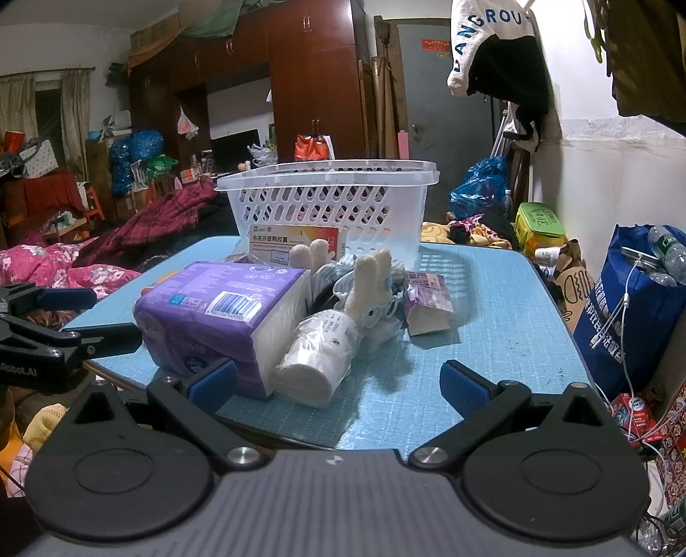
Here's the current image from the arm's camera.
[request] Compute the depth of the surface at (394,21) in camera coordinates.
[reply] Looks like 218.1 cm.
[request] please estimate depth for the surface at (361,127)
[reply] Maybe 232.3 cm.
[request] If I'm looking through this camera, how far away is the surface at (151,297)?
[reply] I'd estimate 22.1 cm.
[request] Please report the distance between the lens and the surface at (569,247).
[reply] 88.1 cm, roughly.
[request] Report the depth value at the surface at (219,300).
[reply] It's roughly 20.7 cm from the lens.
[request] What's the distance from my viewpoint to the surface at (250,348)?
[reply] Roughly 18.9 cm.
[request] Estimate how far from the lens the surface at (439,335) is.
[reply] I'd estimate 27.5 cm.
